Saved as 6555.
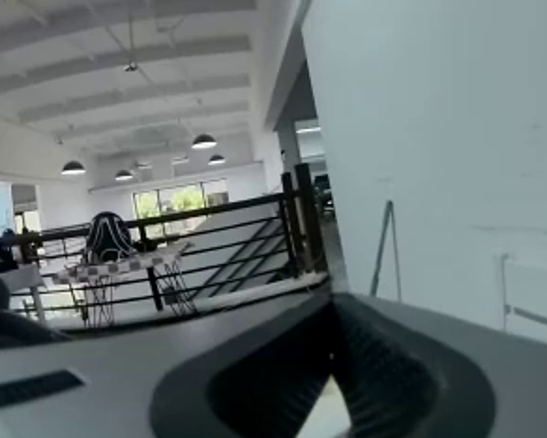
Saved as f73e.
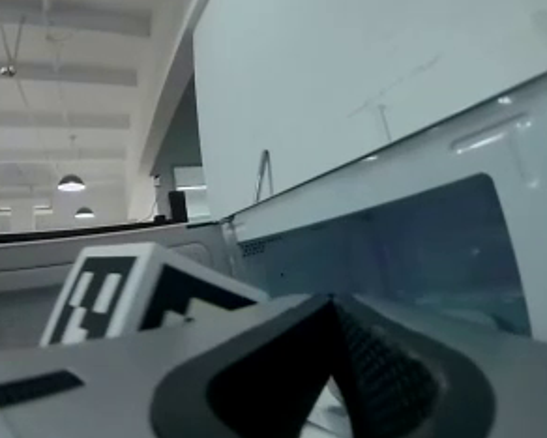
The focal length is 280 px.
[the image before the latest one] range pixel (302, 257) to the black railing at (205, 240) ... 1.0 meters
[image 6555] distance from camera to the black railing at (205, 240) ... 2.8 meters
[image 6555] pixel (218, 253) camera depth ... 3.0 meters
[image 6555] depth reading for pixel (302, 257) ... 3.1 meters
